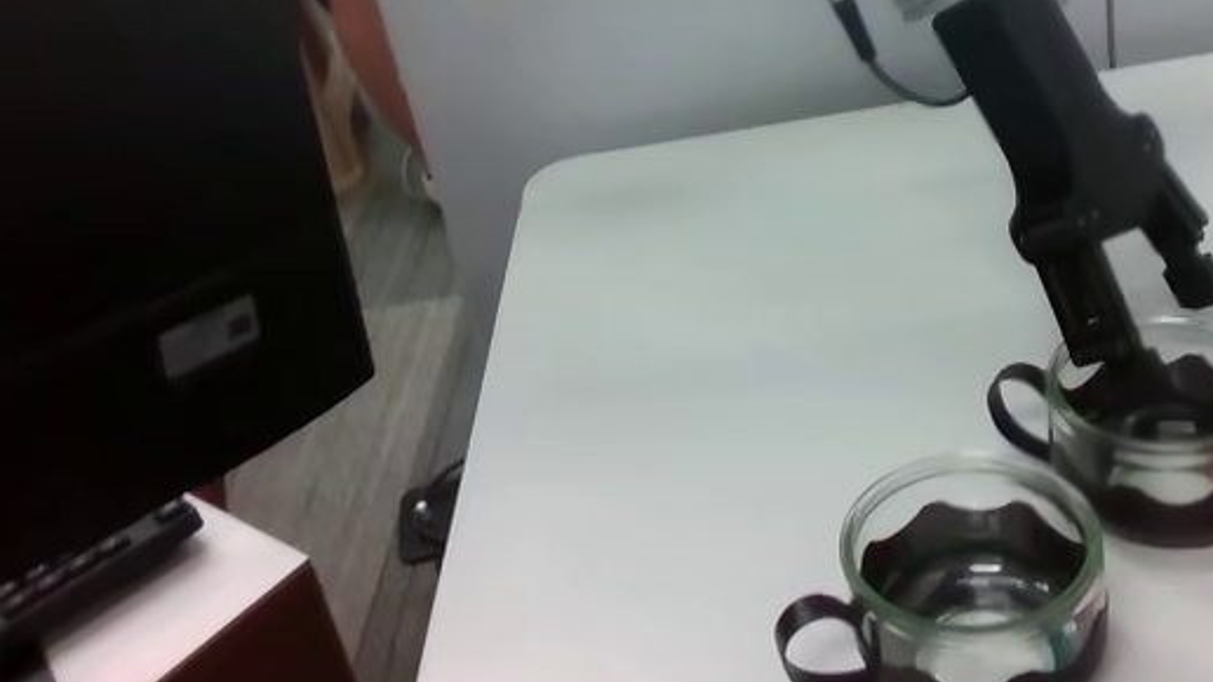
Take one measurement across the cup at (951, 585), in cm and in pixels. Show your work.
Actual span ≈ 7.6 cm
Opposite edges: (842, 560), (1105, 622)
Apparent span = √((1105 - 842)² + (622 - 560)²) = 270 px
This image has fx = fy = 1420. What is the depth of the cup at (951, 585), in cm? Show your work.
Distance from the camera = focal length · actual span / apparent span = 1420 · 7.6 / 270 = 40.0 cm
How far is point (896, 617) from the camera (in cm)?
39.7
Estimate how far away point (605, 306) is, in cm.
64.5
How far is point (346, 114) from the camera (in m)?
2.571
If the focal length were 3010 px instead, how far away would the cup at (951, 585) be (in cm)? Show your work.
Distance from the camera = focal length · actual span / apparent span = 3010 · 7.6 / 270 = 84.7 cm
